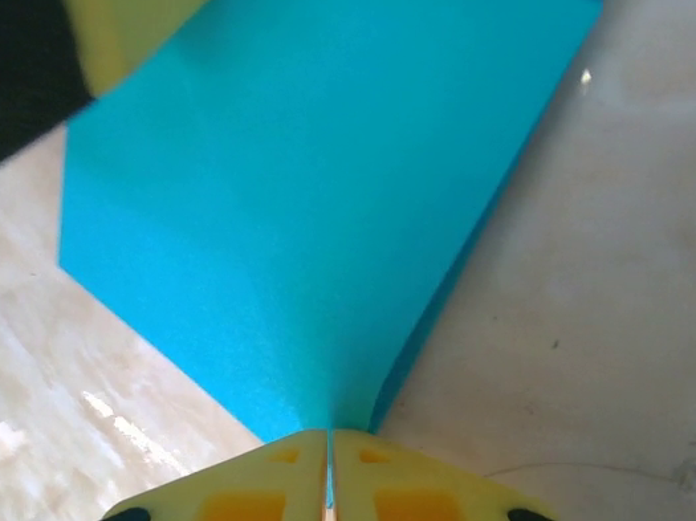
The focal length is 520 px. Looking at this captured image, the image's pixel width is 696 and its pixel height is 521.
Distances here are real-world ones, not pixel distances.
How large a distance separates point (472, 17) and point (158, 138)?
6.5 cm

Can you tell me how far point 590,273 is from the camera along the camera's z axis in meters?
0.070

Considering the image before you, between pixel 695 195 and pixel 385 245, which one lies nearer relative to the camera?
pixel 695 195

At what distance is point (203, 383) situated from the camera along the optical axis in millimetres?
117

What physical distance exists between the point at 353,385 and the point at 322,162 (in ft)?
0.132

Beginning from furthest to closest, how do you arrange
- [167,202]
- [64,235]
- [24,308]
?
1. [24,308]
2. [64,235]
3. [167,202]

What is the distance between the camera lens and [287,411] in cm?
10.5

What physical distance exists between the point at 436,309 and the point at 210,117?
0.053 m

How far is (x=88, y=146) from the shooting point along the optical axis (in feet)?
0.374

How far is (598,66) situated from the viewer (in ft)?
0.208

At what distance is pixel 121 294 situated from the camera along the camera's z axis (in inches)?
4.85

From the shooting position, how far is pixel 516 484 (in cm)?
8.4

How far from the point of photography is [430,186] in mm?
78

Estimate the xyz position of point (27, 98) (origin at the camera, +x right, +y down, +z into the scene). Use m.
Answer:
(-0.032, -0.016, 0.050)

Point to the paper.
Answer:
(301, 171)

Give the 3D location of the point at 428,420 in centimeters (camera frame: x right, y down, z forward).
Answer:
(1.4, 2.7, 8.9)

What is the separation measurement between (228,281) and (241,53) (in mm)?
43

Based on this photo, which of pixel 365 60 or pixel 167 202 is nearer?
pixel 365 60
